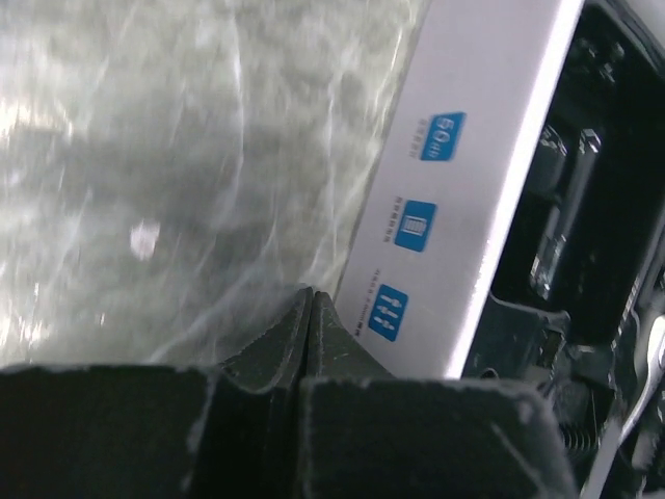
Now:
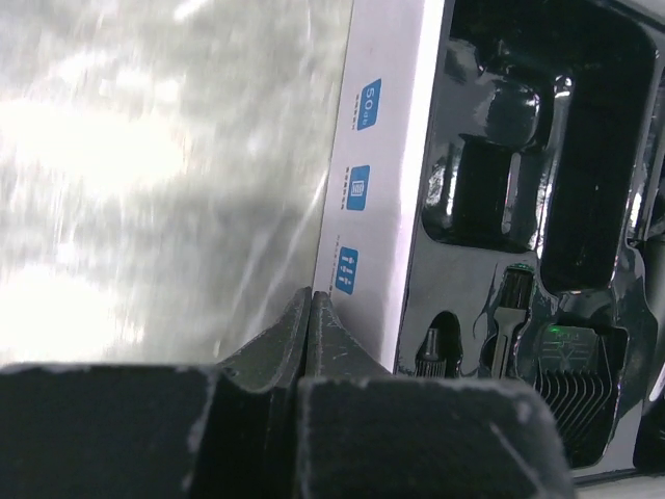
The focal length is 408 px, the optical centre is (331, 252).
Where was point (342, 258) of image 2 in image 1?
moved
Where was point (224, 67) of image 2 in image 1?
hidden
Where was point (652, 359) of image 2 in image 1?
out of view
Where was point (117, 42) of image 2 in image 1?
out of view
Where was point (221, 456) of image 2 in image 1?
on the gripper
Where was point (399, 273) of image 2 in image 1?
moved
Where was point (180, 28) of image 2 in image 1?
hidden
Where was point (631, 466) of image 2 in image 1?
out of view
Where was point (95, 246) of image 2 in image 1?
out of view
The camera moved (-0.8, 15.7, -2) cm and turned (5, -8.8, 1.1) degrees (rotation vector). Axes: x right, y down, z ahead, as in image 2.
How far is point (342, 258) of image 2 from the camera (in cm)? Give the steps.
Match in image 1: it moved, so can't triangulate
Estimated depth ≈ 14.9 cm
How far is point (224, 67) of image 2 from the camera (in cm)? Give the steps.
Match in image 1: hidden, so can't triangulate
Estimated depth ≈ 15.4 cm
